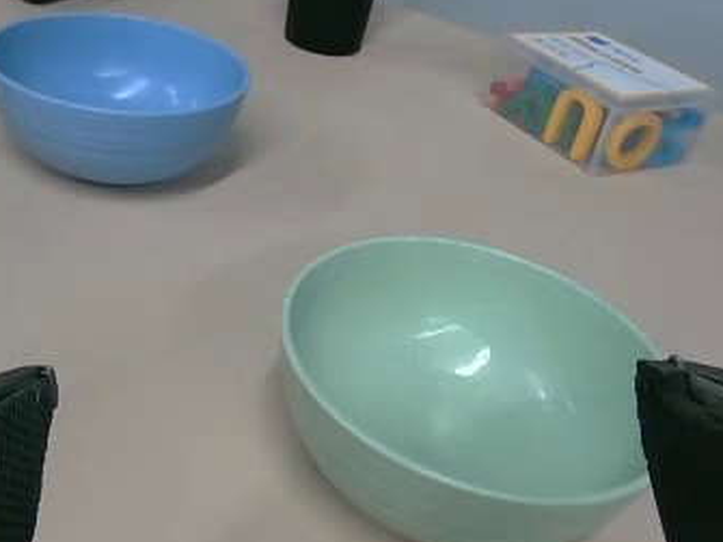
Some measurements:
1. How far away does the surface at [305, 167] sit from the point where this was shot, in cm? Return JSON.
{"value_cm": 48.2}
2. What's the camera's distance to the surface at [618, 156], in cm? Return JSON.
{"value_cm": 57.7}
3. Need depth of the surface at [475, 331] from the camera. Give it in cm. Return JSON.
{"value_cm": 33.9}
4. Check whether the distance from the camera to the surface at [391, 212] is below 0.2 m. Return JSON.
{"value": false}
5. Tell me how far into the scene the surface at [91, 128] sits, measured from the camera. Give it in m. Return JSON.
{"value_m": 0.362}
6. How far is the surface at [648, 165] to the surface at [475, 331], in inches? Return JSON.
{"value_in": 12.6}
